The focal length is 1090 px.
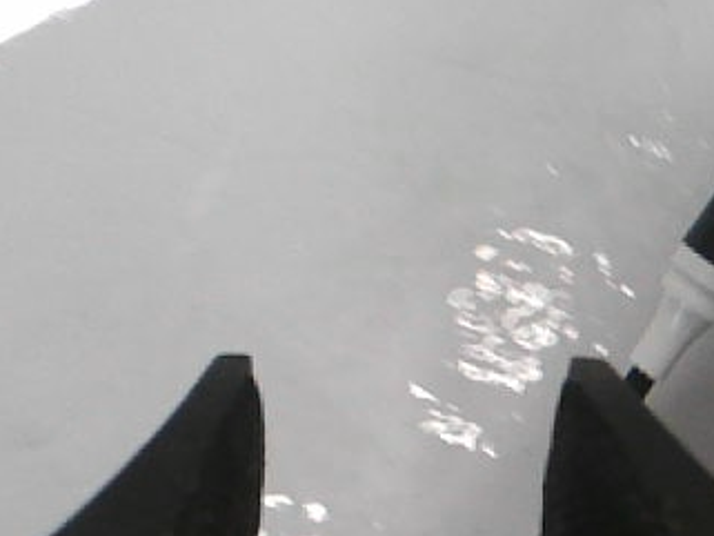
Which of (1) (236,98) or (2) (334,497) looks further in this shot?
(1) (236,98)

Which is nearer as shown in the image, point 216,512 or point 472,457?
point 216,512

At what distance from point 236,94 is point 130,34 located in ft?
0.09

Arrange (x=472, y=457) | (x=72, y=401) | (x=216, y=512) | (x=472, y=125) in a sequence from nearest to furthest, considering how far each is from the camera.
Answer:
(x=216, y=512)
(x=72, y=401)
(x=472, y=457)
(x=472, y=125)

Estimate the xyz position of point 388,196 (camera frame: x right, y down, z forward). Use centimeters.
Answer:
(0.7, -1.7, 25.9)

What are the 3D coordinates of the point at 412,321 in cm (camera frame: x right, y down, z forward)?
(1.3, 1.2, 25.0)

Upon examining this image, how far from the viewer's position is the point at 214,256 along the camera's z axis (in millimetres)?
238

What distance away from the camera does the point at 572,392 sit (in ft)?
0.35

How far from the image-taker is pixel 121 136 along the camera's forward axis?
0.24 meters

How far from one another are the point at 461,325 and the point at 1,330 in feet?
0.33

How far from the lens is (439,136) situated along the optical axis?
10.70 inches

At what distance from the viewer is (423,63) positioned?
27.8 centimetres

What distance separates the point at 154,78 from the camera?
0.25m

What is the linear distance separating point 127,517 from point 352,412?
0.509 ft

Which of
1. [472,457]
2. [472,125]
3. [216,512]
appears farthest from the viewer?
[472,125]

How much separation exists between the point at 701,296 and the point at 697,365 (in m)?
0.11

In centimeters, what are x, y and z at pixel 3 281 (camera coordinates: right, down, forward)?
(-6.9, 0.2, 22.0)

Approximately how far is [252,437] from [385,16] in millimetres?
188

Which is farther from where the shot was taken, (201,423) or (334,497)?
(334,497)

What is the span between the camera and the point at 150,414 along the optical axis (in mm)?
222

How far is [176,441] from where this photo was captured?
0.310 feet

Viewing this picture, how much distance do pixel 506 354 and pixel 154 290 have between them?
0.268 feet

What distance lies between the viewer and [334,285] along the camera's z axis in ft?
0.81
